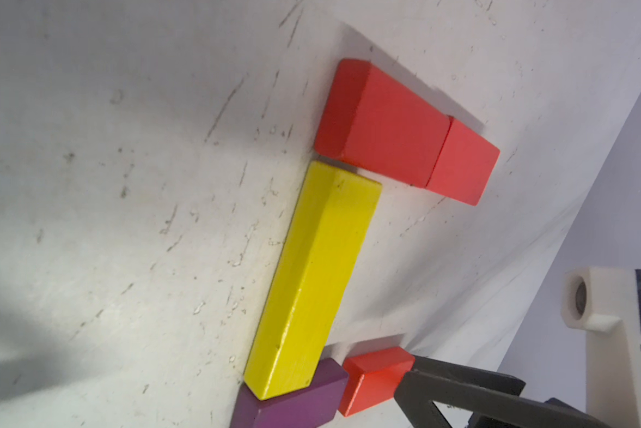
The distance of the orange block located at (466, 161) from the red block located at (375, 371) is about 11.2 cm.
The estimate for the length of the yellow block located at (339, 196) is 8.8 cm.
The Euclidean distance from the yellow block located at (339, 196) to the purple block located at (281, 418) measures 9.5 cm.
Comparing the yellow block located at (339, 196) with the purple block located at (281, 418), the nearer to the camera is the yellow block.
